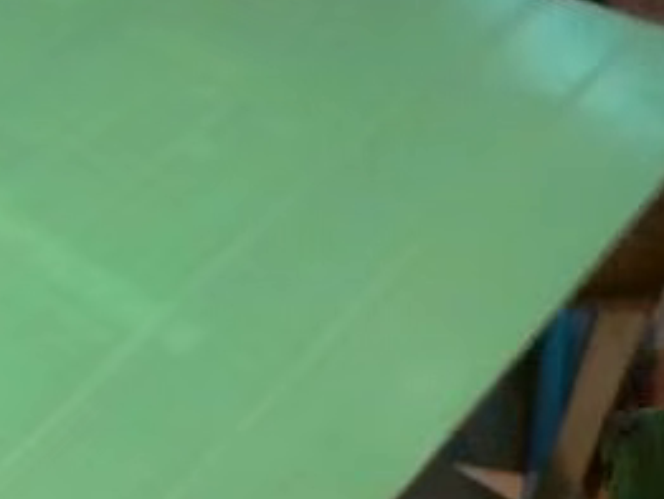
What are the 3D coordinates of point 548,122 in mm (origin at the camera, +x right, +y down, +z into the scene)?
(65, -38, 331)

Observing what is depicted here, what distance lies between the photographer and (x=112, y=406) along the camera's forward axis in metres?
0.247

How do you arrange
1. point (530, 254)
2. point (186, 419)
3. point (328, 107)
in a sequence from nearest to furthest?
point (186, 419) → point (530, 254) → point (328, 107)

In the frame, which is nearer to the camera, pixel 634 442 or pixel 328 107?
pixel 634 442

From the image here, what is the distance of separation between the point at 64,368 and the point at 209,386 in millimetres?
38

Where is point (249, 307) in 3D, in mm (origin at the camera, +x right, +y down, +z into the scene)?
(-22, 16, 272)

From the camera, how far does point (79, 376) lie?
0.254m

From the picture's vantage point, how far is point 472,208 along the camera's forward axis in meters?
0.302

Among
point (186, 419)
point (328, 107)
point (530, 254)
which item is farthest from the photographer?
point (328, 107)

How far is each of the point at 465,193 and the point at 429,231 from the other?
0.020m

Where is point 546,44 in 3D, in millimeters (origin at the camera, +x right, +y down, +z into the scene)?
(70, -68, 362)

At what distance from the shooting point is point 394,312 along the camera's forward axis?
0.272 m

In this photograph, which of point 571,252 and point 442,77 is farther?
point 442,77

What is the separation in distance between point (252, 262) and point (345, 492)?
0.078m

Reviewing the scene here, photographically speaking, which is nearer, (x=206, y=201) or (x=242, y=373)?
(x=242, y=373)

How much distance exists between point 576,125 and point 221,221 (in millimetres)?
115

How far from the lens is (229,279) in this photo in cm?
27.9

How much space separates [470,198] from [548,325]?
0.049 metres

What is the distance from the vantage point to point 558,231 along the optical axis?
295 millimetres

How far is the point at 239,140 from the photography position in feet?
1.058

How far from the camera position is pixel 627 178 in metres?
0.311

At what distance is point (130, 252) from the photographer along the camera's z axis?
28.6 centimetres

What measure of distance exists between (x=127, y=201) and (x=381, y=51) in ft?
0.359
